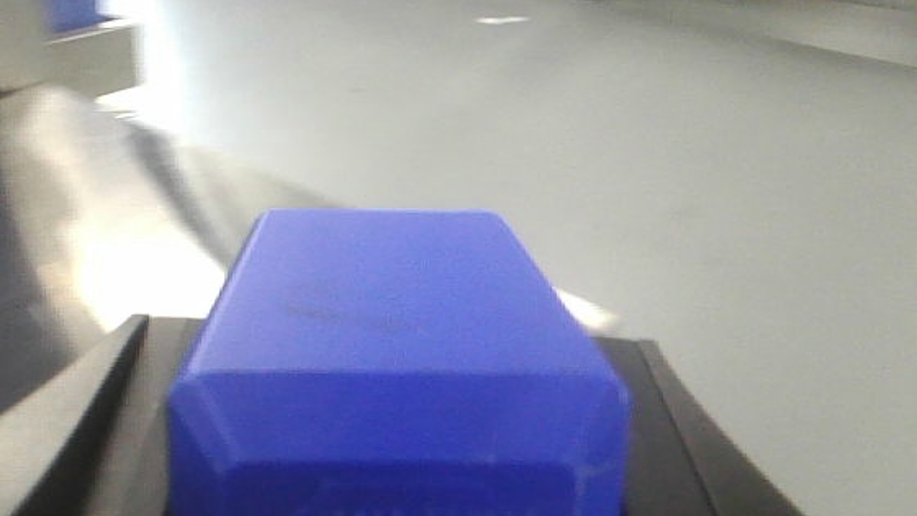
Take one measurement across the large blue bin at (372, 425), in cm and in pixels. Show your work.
Physical size: about 4.2 cm
Endpoints: (169, 425), (626, 425)
Size in pixels = 626 - 169 = 457 px
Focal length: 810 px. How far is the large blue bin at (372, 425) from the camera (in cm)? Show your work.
Depth = focal length * physical size / size in pixels = 810 * 4.2 / 457 = 7.4 cm
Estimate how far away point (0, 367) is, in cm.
40.0
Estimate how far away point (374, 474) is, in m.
0.070
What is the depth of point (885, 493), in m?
1.199
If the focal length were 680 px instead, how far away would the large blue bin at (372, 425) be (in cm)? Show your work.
Depth = focal length * physical size / size in pixels = 680 * 4.2 / 457 = 6.2 cm
